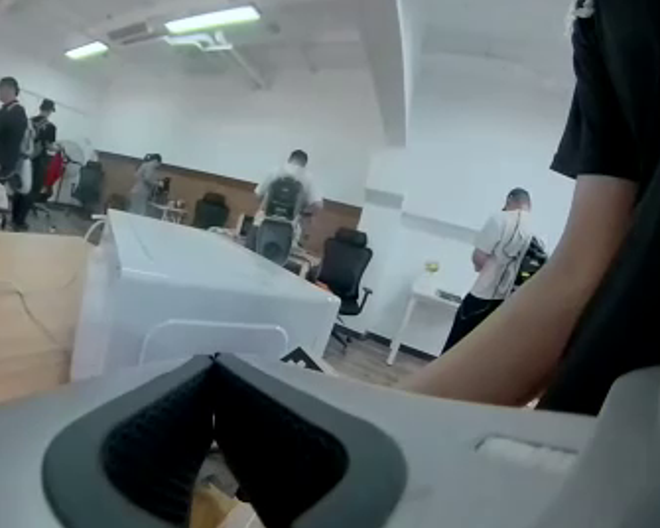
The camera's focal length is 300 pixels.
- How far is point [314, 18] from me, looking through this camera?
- 8.4 feet.
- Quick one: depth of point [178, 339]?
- 1.0 feet.
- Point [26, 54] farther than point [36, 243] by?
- 5.5 feet.
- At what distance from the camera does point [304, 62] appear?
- 10.9 feet.
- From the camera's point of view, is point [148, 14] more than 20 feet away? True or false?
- False.
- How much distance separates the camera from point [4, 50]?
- 6.9 feet.
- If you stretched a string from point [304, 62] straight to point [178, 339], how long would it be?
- 13.1 feet.
